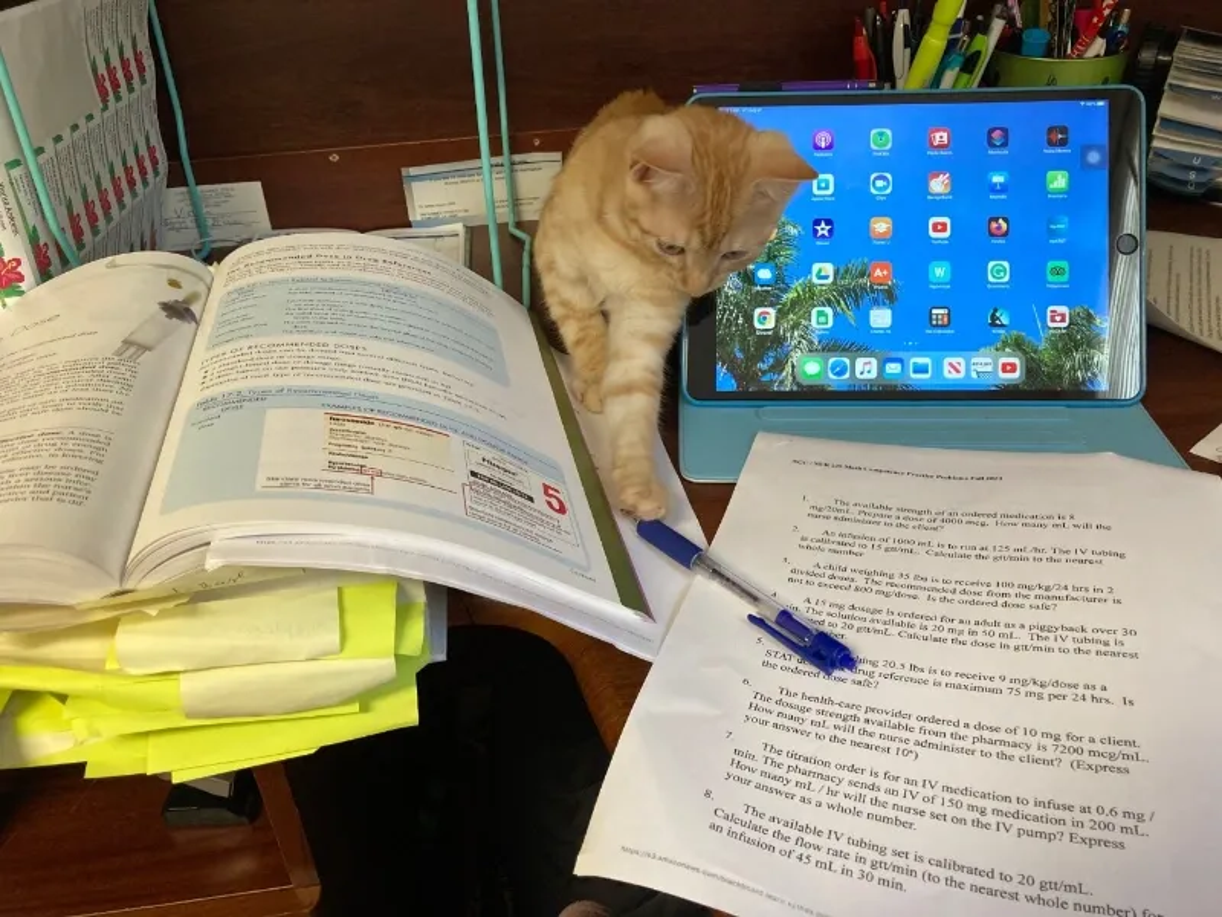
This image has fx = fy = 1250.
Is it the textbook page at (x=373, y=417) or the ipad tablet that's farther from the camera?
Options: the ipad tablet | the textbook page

the ipad tablet

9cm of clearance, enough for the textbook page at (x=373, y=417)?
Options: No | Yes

No

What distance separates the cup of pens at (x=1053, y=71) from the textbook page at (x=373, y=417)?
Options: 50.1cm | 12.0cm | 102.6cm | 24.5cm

50.1cm

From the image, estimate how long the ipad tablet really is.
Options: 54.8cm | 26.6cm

26.6cm

